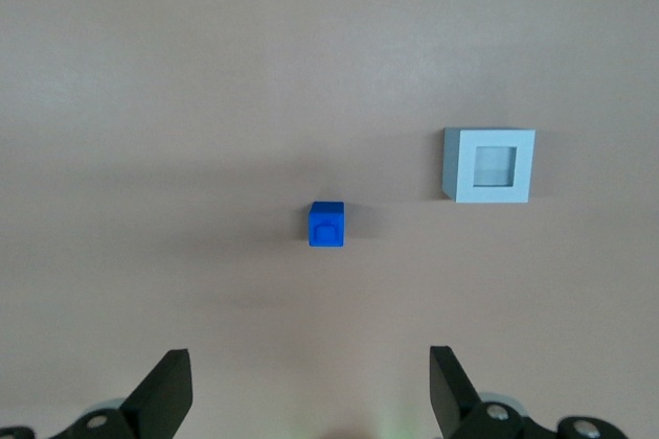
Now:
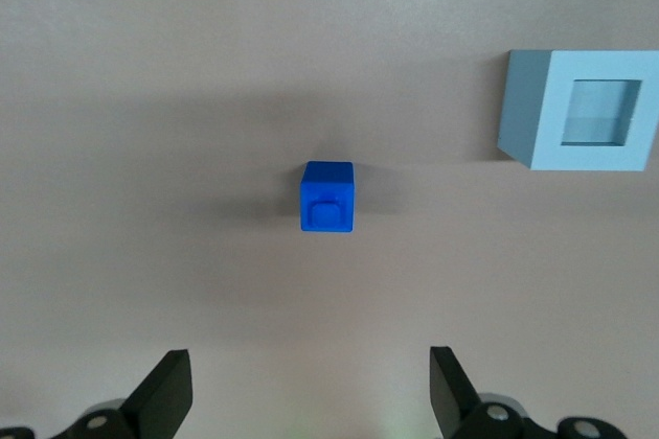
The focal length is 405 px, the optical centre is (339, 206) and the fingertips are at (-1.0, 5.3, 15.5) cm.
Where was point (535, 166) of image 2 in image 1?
[458, 200]
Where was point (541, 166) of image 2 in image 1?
[462, 200]
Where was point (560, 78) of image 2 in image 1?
[467, 146]
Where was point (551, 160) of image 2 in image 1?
[468, 196]
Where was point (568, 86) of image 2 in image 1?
[473, 150]
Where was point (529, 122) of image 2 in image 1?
[454, 173]
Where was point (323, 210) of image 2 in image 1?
[323, 230]
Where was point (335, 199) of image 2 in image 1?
[331, 223]
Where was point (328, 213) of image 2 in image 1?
[327, 232]
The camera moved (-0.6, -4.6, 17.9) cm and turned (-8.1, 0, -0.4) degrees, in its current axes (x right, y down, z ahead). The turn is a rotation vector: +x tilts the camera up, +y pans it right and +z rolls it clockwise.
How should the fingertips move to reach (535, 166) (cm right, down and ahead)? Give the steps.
Same point in image 1: (458, 200)
Lens distortion: small
With the camera's turn undone = (458, 200) rotated by (8.1, 0, 0.4) degrees = (460, 143)
Shift in x = 460 - 535 = -75 px
Pixels from centre = 460 - 339 = 121 px
Depth = (focal length * move right - pixels from centre * move ahead) / shift = (405 * (-0.6) - 121 * 17.9) / (-75) = (-243 - 2165.9) / (-75) = -2408.9 / (-75) = 32.1 cm
Right of the camera = (x - centre x) * depth / focal length = (535 - 339) * 32.1 / 405 = 15.5 cm
Down from the camera = (y - centre y) * depth / focal length = (166 - 206) * 32.1 / 405 = -3.2 cm
From the fingertips = (right, down, depth) - fingertips = (15.5, -3.2, 32.1) - (-1.0, 5.3, 15.5) = (16.5, -8.5, 16.6) cm
Between the fingers? no
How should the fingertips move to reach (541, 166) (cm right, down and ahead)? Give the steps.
Same point in image 1: (462, 200)
Lens distortion: small
With the camera's turn undone = (462, 200) rotated by (8.1, 0, 0.4) degrees = (464, 143)
Shift in x = 464 - 541 = -77 px
Pixels from centre = 464 - 339 = 125 px
Depth = (focal length * move right - pixels from centre * move ahead) / shift = (405 * (-0.6) - 125 * 17.9) / (-77) = (-243 - 2237.5) / (-77) = -2480.5 / (-77) = 32.2 cm
Right of the camera = (x - centre x) * depth / focal length = (541 - 339) * 32.2 / 405 = 16.1 cm
Down from the camera = (y - centre y) * depth / focal length = (166 - 206) * 32.2 / 405 = -3.2 cm
From the fingertips = (right, down, depth) - fingertips = (16.1, -3.2, 32.2) - (-1.0, 5.3, 15.5) = (17.1, -8.5, 16.7) cm
Between the fingers? no
